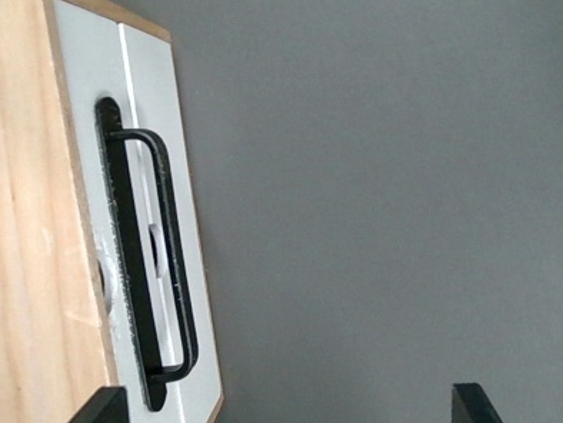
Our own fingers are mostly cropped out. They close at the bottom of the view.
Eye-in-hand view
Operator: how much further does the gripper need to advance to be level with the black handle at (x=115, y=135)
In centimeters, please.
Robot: 18.2 centimeters
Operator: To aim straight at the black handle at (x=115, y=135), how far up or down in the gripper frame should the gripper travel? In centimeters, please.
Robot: up: 9.4 centimeters
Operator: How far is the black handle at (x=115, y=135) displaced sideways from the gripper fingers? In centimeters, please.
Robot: left: 12.0 centimeters
